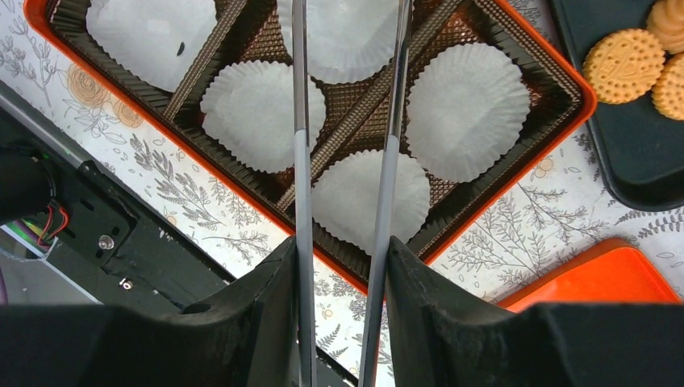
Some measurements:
Tell me the distance from the viewpoint to the spot at (248, 343).
Roughly 6 centimeters.

Let me check the distance from the spot at (227, 109) to the spot at (333, 361).
Roughly 27 centimeters.

How far is the spot at (498, 252) from the spot at (64, 146)?
Roughly 40 centimeters.

